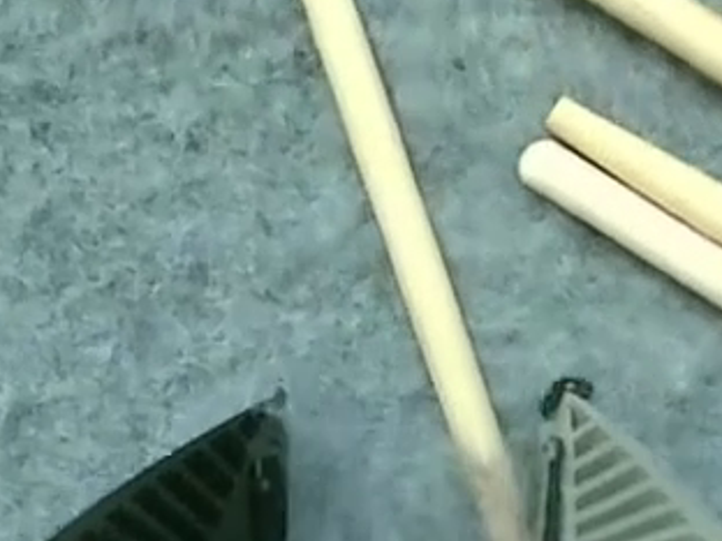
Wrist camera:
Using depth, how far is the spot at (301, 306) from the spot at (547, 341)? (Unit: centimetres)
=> 2.9 cm or so.
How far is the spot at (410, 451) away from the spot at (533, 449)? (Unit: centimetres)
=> Roughly 1.5 cm in a straight line.
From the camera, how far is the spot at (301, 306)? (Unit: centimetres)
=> Approximately 12.7 cm.
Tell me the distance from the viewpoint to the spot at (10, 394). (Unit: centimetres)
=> Somewhere near 13.4 cm.
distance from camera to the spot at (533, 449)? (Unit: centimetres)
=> About 12.7 cm.
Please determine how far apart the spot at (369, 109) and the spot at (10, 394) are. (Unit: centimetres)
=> About 5.9 cm, straight-line.
